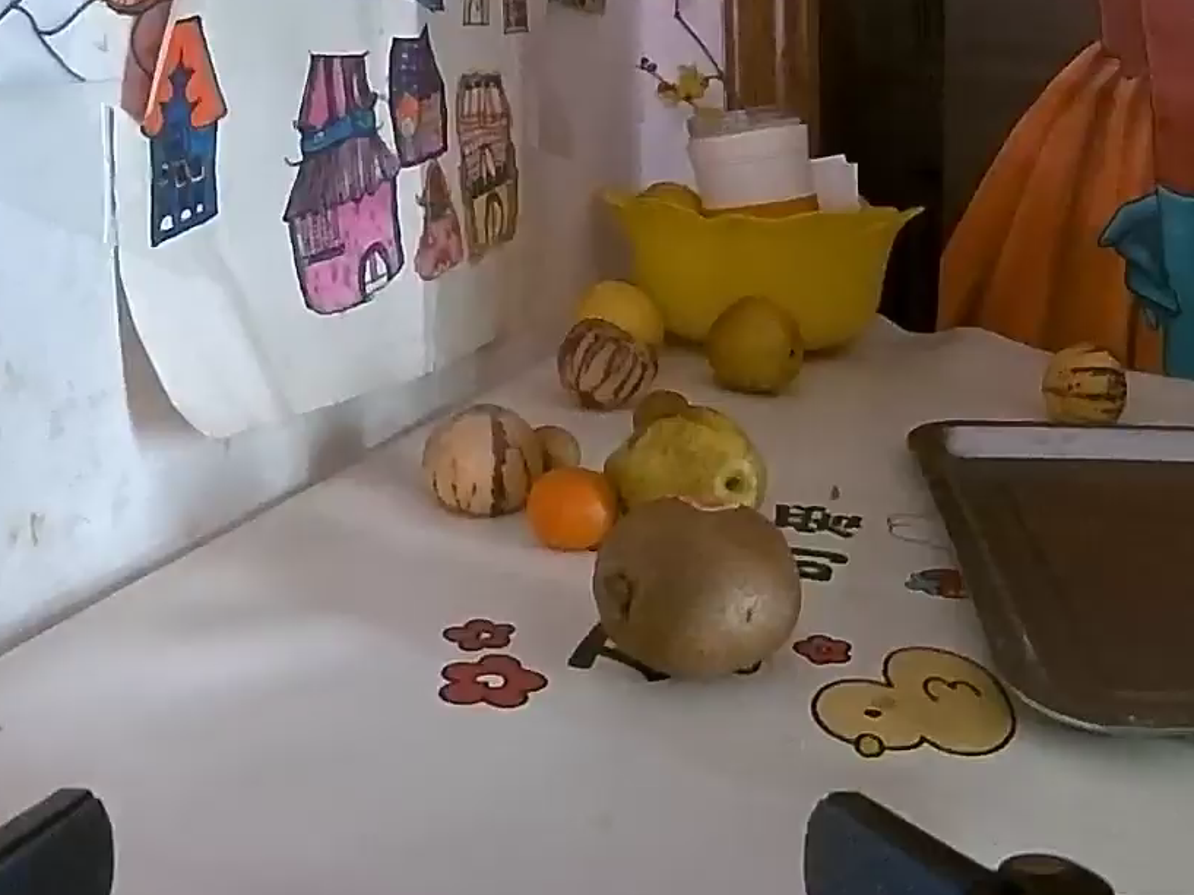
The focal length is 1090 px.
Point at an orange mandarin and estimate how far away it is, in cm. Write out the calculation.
Position in the image: (570, 509)
Opposite edges: (557, 552), (585, 467)
Span in the image = √((585 - 557)² + (552 - 467)²) = 89 px
Actual span ≈ 3.3 cm
Depth = focal length · actual span / span in the image = 1090 · 3.3 / 89 = 40.4 cm
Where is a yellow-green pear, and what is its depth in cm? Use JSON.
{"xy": [691, 461], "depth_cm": 37.2}
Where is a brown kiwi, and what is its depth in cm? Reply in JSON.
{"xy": [699, 590], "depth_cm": 28.8}
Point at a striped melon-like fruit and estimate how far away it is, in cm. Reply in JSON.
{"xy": [475, 461], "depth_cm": 42.0}
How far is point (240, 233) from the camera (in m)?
0.394
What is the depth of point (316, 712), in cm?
29.4
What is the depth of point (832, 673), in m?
0.309
